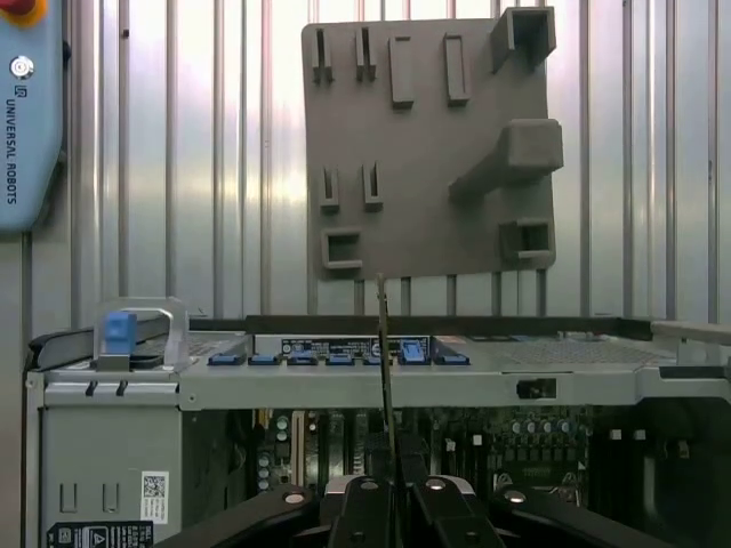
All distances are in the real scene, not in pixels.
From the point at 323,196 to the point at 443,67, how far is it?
0.15 m

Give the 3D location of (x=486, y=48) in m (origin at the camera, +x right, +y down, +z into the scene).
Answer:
(0.105, -0.199, 0.384)

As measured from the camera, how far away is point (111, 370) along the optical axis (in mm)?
217

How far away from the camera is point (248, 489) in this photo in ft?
1.18

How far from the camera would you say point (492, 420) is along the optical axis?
372 mm

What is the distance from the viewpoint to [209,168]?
0.38m

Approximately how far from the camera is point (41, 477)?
21.4cm

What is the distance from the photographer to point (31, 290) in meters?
0.37

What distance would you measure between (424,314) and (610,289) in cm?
16.7

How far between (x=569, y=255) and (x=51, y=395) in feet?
1.25

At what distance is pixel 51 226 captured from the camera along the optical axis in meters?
0.37

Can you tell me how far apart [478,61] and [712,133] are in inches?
8.73

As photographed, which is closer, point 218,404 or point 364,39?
point 218,404

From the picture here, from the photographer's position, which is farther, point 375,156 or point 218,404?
point 375,156

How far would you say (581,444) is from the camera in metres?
0.38

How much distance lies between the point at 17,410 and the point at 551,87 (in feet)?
1.74

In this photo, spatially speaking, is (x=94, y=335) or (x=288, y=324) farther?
(x=288, y=324)

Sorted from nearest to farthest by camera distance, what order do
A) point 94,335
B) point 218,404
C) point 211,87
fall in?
1. point 218,404
2. point 94,335
3. point 211,87

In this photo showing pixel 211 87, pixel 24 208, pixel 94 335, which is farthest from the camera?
pixel 211 87

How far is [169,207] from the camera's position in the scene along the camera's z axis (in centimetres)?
37.9

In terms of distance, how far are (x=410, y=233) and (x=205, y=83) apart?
21.6cm

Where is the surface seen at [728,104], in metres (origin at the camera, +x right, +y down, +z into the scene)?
(0.326, -0.158, 0.400)

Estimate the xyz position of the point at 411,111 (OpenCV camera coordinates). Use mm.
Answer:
(41, -143, 380)
